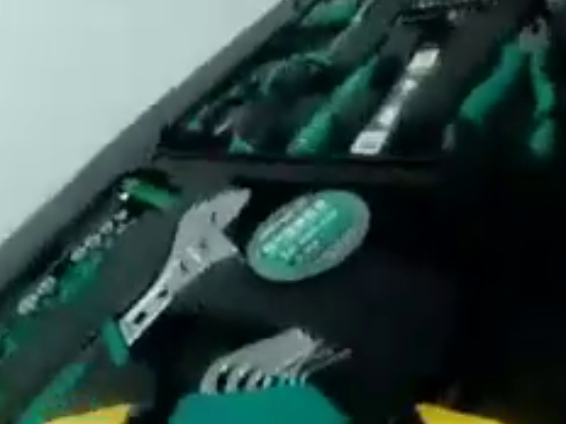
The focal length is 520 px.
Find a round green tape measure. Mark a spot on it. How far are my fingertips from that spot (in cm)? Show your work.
Where the fingertips would meet: pixel (246, 379), depth ~ 12.4 cm
Round green tape measure: pixel (313, 232), depth ~ 21.3 cm
Forward = object depth - fingertip depth = 21.3 - 12.4 = 8.9 cm
Right of the fingertips ~ 2.6 cm
Down from the fingertips ~ -2.9 cm
Total distance = sqrt(forward**2 + right**2 + down**2) = sqrt(8.9**2 + 2.6**2 + (-2.9)**2) = 9.7 cm
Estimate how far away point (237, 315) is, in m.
0.194
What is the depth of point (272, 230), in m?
0.228
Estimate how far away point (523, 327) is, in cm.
13.2
